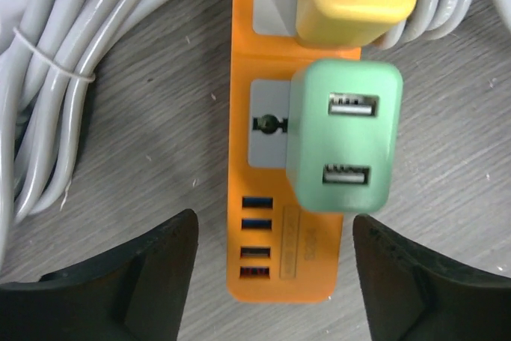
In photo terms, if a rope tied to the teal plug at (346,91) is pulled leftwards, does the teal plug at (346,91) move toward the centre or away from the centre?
toward the centre
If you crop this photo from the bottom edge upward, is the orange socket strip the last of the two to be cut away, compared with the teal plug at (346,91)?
no
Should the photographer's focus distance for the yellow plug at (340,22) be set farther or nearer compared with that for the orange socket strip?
nearer
